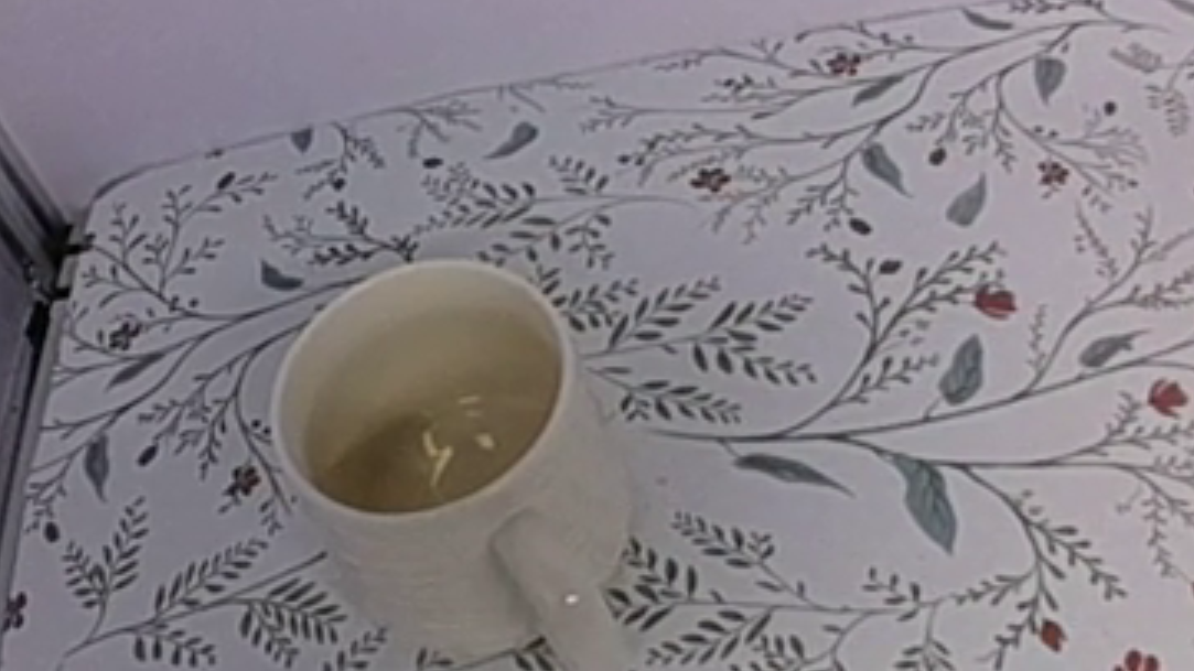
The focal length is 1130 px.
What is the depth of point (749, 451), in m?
0.379
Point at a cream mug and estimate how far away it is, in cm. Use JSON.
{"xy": [497, 504], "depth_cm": 29.1}
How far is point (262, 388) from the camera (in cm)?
43.6
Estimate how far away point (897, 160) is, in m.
0.446
